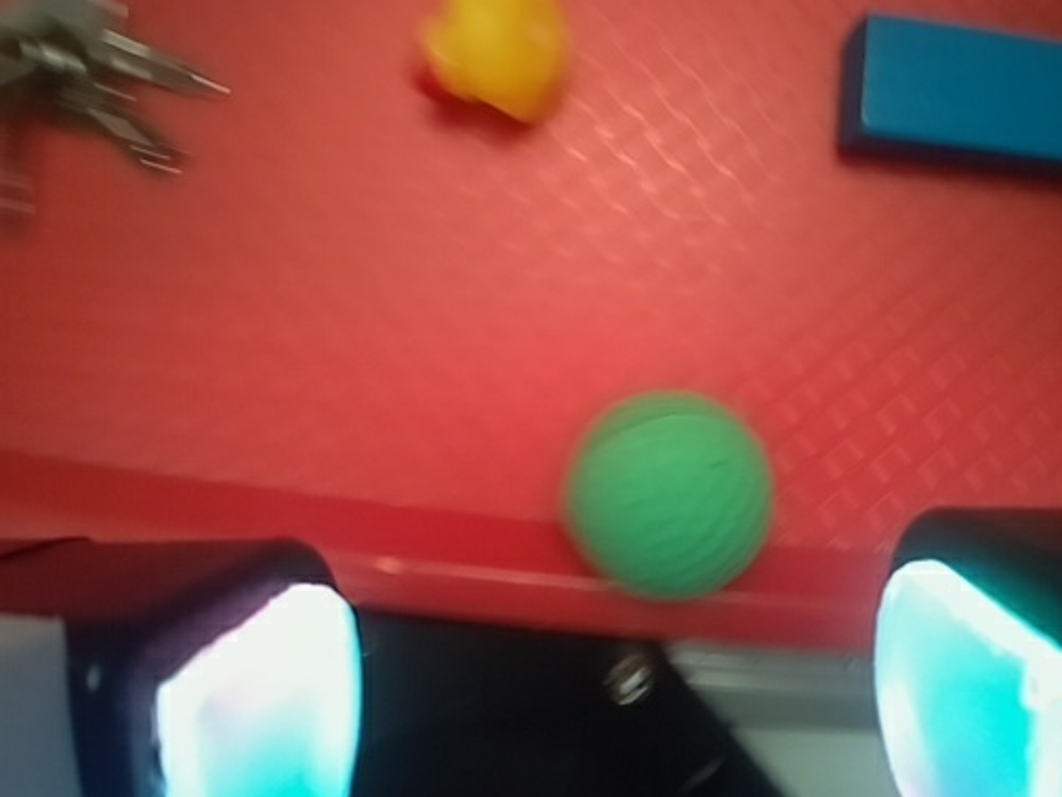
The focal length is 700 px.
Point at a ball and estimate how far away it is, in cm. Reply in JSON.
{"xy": [671, 497], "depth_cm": 13.6}
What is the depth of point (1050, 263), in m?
0.17
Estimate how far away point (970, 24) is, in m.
0.17
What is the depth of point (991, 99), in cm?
15.7
